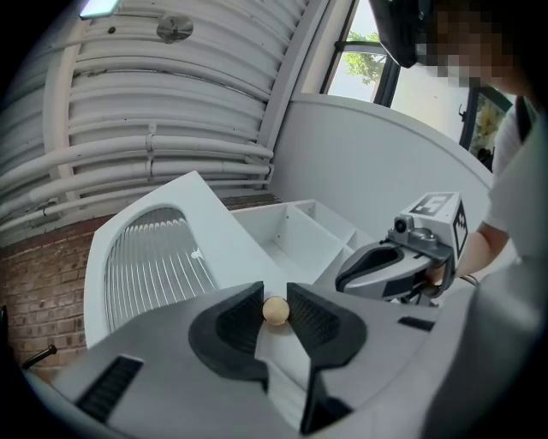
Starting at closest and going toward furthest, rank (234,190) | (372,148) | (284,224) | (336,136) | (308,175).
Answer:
(284,224) → (372,148) → (336,136) → (308,175) → (234,190)

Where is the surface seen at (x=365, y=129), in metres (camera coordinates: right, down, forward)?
(0.699, -0.689, 0.744)

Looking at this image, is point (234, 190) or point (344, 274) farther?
point (234, 190)

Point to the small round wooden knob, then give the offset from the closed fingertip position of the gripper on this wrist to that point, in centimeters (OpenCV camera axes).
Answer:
(275,309), offset (-0.6, 2.8, -0.7)

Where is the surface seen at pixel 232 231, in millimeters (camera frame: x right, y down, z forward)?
(-49, 15, 152)

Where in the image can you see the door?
[154,256]

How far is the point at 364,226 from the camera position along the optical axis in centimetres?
91.3

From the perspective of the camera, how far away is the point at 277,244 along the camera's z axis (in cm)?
71.8

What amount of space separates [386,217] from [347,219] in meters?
0.312

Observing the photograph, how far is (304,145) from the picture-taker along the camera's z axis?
1131mm

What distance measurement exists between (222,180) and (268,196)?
56.8 cm

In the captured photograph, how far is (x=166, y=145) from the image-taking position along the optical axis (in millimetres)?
568

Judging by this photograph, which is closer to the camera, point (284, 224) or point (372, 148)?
point (284, 224)

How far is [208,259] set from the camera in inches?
5.33

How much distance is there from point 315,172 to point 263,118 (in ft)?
2.835

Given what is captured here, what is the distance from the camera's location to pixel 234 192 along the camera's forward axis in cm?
127.0

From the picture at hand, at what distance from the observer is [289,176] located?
4.342 ft

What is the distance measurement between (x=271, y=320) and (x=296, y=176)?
1304 millimetres

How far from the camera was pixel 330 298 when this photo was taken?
7.3 cm
